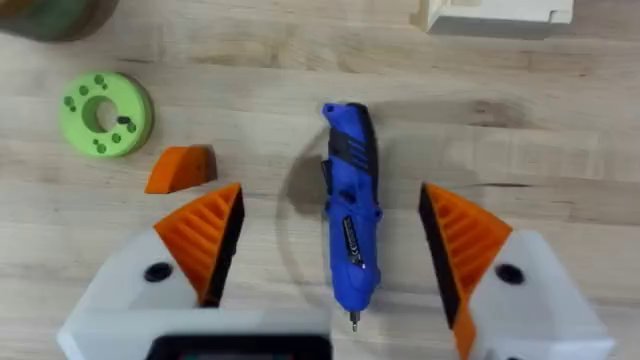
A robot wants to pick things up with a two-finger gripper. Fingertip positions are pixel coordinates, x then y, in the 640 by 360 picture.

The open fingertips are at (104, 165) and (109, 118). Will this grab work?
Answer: Yes

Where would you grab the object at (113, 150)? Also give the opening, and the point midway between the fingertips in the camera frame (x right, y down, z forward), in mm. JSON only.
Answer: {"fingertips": [[111, 113], [116, 63]], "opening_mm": 51, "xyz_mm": [-219, -89, 380]}

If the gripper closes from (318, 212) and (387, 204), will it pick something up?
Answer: Yes

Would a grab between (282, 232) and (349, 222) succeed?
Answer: No

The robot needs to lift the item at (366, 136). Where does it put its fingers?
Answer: [[314, 206], [390, 202]]

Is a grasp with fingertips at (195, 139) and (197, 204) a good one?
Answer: No

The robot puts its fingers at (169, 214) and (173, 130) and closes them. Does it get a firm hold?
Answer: Yes

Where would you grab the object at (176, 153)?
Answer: [[169, 203], [178, 141]]

